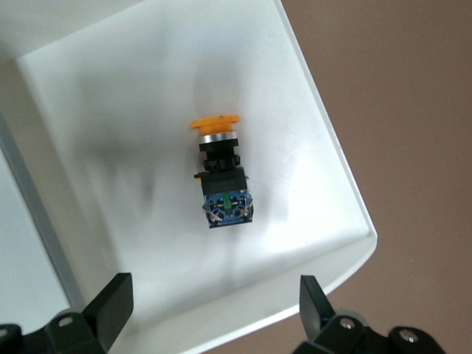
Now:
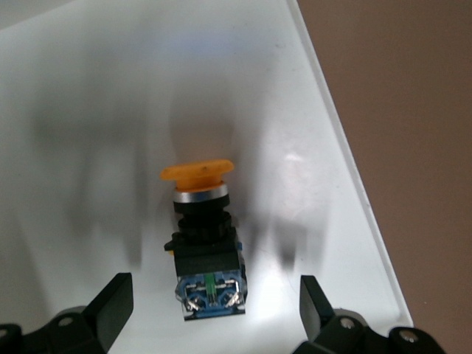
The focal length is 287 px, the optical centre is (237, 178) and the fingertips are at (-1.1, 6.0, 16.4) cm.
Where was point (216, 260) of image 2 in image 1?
[230, 182]
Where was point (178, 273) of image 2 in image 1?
[204, 193]
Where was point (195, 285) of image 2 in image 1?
[216, 202]
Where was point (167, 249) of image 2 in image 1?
[195, 177]
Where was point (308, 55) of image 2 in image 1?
[291, 41]
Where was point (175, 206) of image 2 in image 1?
[200, 146]
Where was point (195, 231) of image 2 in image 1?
[215, 162]
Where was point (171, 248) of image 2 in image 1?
[199, 176]
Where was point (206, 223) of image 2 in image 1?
[223, 156]
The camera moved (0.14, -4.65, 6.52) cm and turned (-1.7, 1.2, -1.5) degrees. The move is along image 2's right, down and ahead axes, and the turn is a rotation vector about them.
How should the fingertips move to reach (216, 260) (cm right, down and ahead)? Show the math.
In image 1: (230, 182)
Lens distortion: small
With the camera's turn undone = (230, 182) rotated by (1.7, -1.2, 1.5) degrees = (224, 173)
Disparity in y = 173 − 260 = -87 px
Pixels from centre = 173 − 178 = -5 px
Depth = (focal length × move down − pixels from centre × move ahead) / disparity = (287 × (-4.65) − (-5) × 6.52) / (-87) = (-1334.55 − (-32.6)) / (-87) = -1301.95 / (-87) = 15.0 cm
Right of the camera = (x − centre x) × depth / focal length = (216 − 237) × 15.0 / 287 = -1.1 cm
Down from the camera = (y − centre y) × depth / focal length = (260 − 178) × 15.0 / 287 = 4.3 cm
From the fingertips = (right, down, depth) − fingertips = (-1.1, 4.3, 15.0) − (-1.1, 6.0, 16.4) = (0.0, -1.7, -1.4) cm
Between the fingers? no
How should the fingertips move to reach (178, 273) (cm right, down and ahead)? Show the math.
In image 1: (204, 193)
Lens distortion: small
With the camera's turn undone = (204, 193) rotated by (1.7, -1.2, 1.5) degrees = (198, 184)
Disparity in y = 184 − 273 = -89 px
Pixels from centre = 184 − 178 = 6 px
Depth = (focal length × move down − pixels from centre × move ahead) / disparity = (287 × (-4.65) − 6 × 6.52) / (-89) = (-1334.55 − 39.12) / (-89) = -1373.67 / (-89) = 15.4 cm
Right of the camera = (x − centre x) × depth / focal length = (178 − 237) × 15.4 / 287 = -3.2 cm
Down from the camera = (y − centre y) × depth / focal length = (273 − 178) × 15.4 / 287 = 5.1 cm
From the fingertips = (right, down, depth) − fingertips = (-3.2, 5.1, 15.4) − (-1.1, 6.0, 16.4) = (-2.1, -0.9, -1.0) cm
Between the fingers? maybe
